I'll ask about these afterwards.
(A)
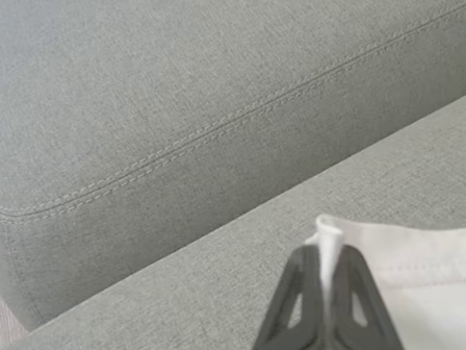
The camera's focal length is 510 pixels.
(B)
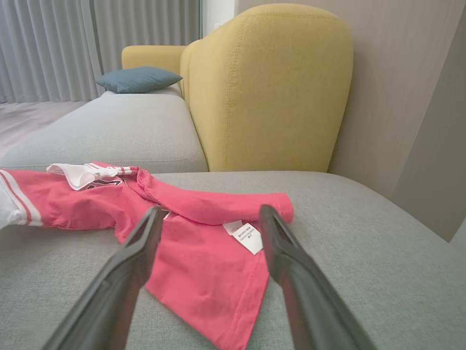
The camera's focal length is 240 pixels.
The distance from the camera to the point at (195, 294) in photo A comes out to 23.9 cm.
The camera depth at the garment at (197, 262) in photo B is 22.2 cm.
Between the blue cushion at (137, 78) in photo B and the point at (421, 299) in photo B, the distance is 172.2 cm.
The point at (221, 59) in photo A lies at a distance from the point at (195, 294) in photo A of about 21.9 cm.
